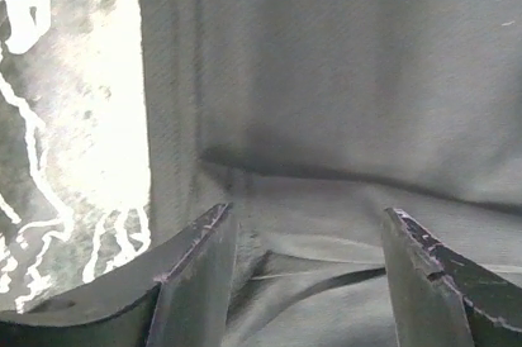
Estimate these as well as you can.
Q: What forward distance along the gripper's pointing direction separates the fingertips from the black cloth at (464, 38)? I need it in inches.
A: ~2 in
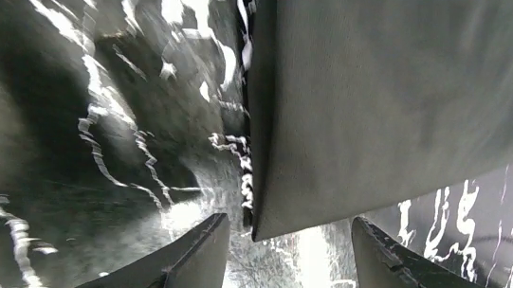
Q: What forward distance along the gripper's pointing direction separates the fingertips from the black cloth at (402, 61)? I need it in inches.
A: ~3 in
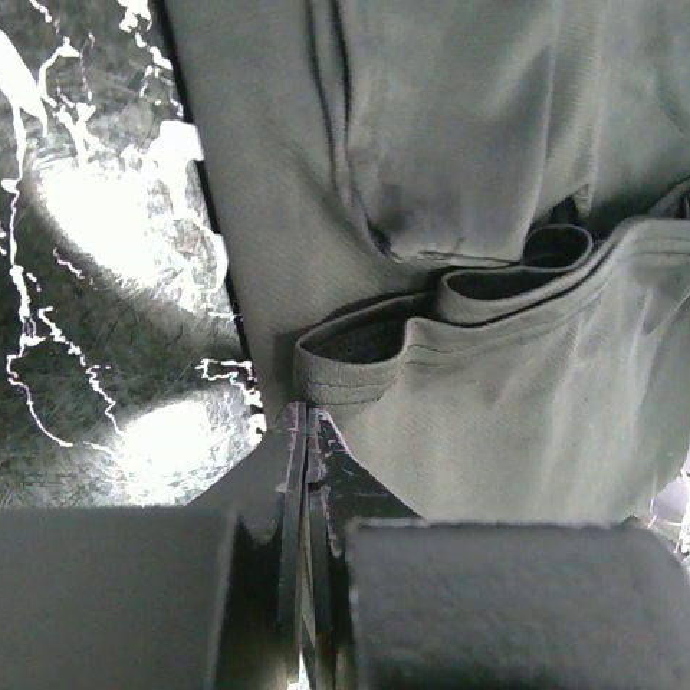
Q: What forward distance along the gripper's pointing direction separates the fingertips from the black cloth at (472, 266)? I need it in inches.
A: ~2 in
